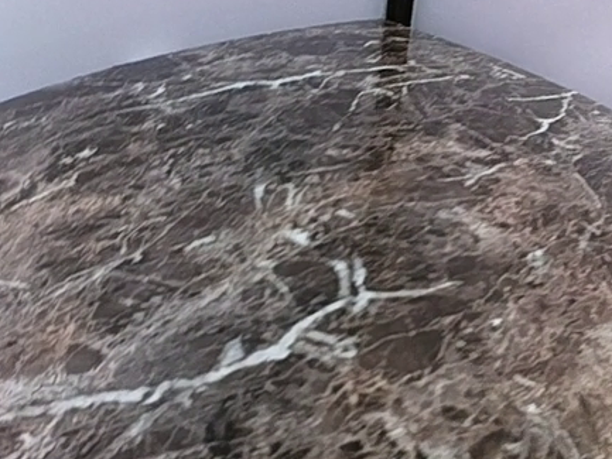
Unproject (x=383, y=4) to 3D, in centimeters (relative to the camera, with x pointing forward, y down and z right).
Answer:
(66.6, -33.6, 11.4)

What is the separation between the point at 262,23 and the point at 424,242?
0.433 meters

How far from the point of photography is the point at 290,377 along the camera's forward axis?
0.168m

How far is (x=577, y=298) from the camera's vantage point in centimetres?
20.3

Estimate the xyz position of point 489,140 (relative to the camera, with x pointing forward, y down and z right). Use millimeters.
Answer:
(329, -65, 132)

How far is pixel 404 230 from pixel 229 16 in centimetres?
40.6

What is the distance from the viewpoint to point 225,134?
0.316 meters

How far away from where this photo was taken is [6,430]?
0.460ft

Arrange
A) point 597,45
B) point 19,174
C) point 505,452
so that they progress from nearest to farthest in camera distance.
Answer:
point 505,452, point 19,174, point 597,45

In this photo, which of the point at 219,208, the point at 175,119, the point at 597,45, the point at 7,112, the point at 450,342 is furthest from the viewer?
the point at 597,45

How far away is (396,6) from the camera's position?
66.3 centimetres

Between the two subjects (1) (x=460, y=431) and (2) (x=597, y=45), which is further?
(2) (x=597, y=45)

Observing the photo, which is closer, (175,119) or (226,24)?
(175,119)

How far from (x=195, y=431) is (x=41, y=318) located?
0.089m

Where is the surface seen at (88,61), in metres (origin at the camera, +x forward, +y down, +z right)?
(0.448, -0.175, -0.225)

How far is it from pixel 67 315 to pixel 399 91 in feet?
1.031

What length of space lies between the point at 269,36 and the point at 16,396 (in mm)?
468

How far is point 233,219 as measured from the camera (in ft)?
0.792

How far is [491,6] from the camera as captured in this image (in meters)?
0.565

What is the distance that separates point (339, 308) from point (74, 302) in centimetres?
11.4

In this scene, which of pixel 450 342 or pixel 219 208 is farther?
pixel 219 208

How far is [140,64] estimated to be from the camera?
17.37 inches

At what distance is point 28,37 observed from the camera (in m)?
0.396
